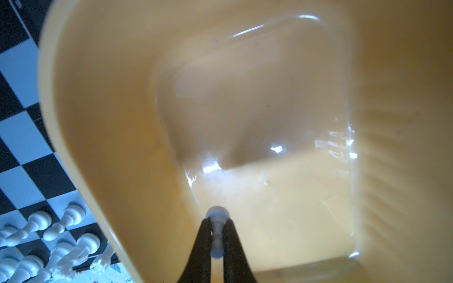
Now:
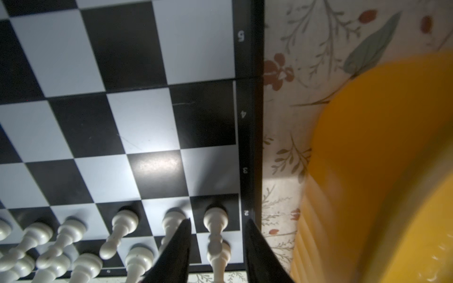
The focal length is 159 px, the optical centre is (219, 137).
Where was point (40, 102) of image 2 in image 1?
out of view
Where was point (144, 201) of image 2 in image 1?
[48, 200]
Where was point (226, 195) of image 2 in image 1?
hidden
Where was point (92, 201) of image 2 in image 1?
[15, 208]
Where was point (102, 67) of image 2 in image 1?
out of view
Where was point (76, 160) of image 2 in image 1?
out of view
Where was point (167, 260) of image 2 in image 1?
on the gripper
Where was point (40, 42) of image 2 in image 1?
out of view
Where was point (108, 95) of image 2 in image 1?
out of view
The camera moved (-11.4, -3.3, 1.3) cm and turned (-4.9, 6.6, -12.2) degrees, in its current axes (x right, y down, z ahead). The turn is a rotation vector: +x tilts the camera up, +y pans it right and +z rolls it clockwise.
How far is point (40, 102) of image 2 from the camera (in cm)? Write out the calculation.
In image 1: out of view, so can't triangulate
Depth by eye ≈ 8.2 cm
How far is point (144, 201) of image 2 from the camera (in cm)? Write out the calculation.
In image 1: (48, 200)
Lens distortion: small
With the camera's turn undone = (48, 200) rotated by (4.9, -6.6, 12.2) degrees = (-2, 149)
Disparity in x = -2 − 144 = -146 px
Pixels from centre = -2 − 219 = -221 px
Depth = (focal length × move right − pixels from centre × move ahead) / disparity = (159 × (-11.4) − (-221) × 1.3) / (-146) = (-1812.6 − (-287.3)) / (-146) = -1525.3 / (-146) = 10.4 cm
